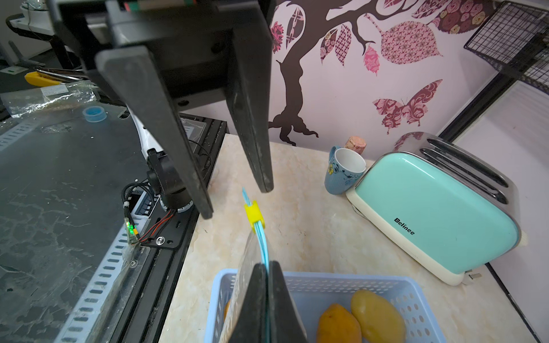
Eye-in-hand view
Operator: In the camera image, which side of the hand is the light-blue basket @ (317,289) on: right or left?
A. right
B. left
Robot: A
Operator: Assess: does a 20 cm forward motion of the gripper leave the fingertips short of the light-blue basket @ (317,289)?
A. No
B. Yes
Robot: A
Operator: The potato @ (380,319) left of the jaws?
A. Yes
B. No
Robot: B
